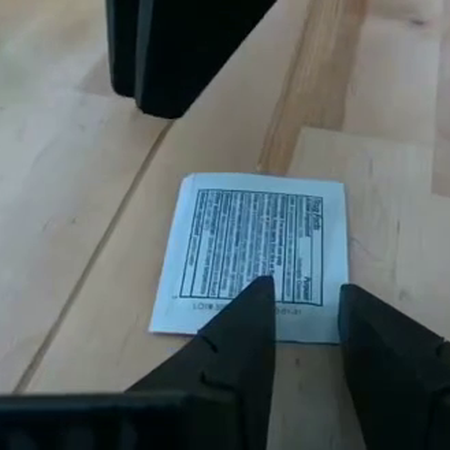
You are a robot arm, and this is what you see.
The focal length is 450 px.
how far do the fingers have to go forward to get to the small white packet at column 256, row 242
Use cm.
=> 1.9
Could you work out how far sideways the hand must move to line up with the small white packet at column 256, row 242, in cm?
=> left: 1.3
